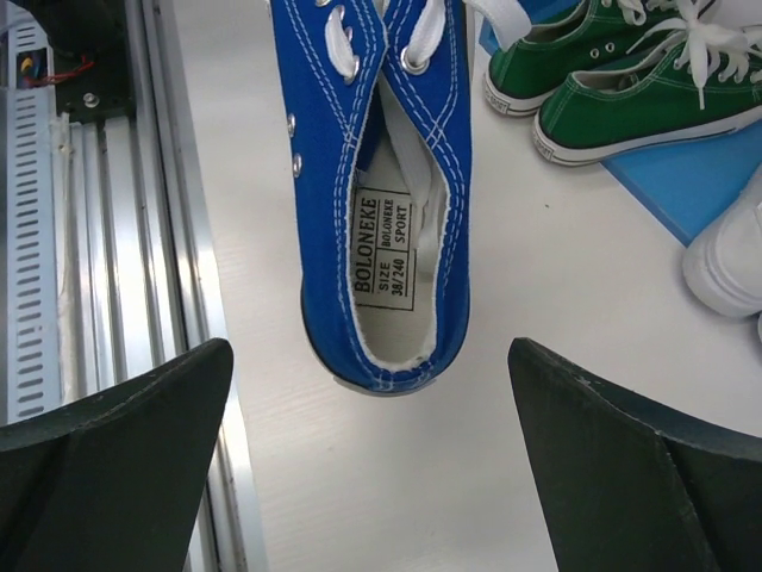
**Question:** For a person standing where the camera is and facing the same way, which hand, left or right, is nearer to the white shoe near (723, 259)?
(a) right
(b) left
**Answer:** a

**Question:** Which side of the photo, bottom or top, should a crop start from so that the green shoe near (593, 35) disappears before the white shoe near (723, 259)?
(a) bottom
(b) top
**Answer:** b

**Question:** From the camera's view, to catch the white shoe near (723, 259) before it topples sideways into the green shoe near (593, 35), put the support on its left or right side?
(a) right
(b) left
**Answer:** b

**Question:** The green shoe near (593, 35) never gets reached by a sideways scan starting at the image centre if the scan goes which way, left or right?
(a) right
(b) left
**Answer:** b

